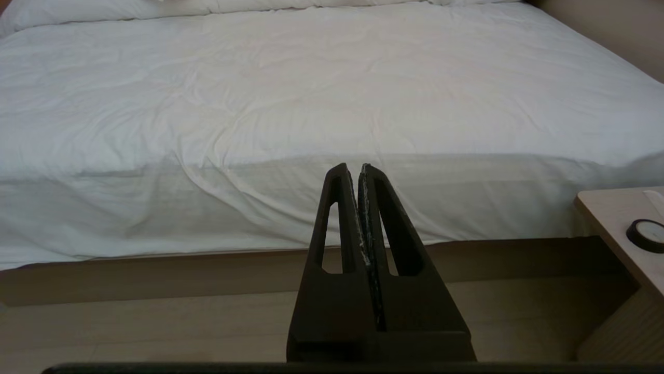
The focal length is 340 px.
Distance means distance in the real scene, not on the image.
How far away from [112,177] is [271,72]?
444 mm

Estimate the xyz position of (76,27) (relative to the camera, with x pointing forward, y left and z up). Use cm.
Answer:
(121.0, 92.3, 58.7)

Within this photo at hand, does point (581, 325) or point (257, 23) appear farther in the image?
point (257, 23)

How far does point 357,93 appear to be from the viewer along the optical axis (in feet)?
2.497

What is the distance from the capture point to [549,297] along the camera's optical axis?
0.997 meters

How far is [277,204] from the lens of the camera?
2.168 feet

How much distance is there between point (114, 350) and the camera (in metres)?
0.919

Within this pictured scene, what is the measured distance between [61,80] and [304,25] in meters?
0.737

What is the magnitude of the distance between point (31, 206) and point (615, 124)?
1.177 m

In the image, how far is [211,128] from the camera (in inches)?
26.29

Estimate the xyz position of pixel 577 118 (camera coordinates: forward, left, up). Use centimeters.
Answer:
(66.2, -49.5, 14.1)

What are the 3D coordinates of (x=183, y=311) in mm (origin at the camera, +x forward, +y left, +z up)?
(992, 436, -365)

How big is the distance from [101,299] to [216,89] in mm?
760

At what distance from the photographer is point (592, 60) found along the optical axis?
86.5cm

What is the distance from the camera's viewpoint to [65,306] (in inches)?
39.93

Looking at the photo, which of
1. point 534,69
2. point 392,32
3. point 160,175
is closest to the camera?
point 160,175

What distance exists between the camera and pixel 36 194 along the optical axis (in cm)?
65.3

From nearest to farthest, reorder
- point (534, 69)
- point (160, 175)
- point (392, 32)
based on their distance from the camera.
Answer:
point (160, 175)
point (534, 69)
point (392, 32)

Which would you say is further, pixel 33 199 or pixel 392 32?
pixel 392 32

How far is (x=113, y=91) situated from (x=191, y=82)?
0.616 feet

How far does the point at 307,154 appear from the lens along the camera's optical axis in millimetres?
624

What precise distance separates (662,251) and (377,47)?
2.580 feet

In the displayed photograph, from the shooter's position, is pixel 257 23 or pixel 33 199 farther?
pixel 257 23
